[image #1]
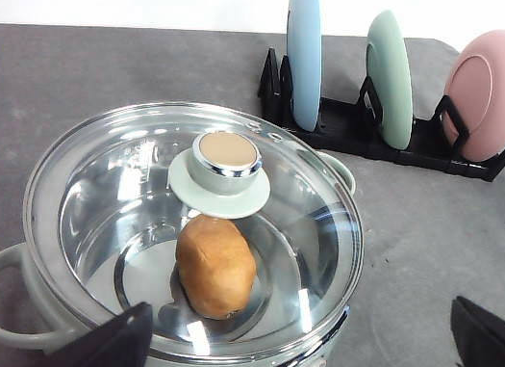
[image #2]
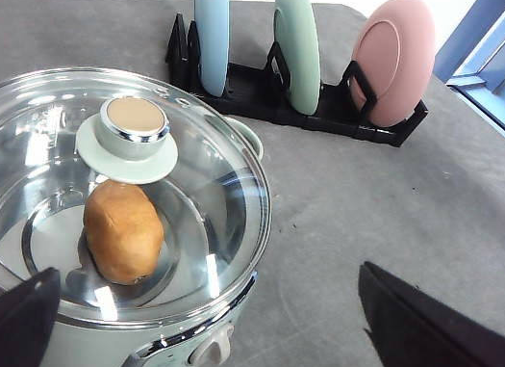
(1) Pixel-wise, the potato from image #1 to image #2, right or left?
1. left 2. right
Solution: 1
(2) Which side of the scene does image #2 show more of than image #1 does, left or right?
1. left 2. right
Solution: 2
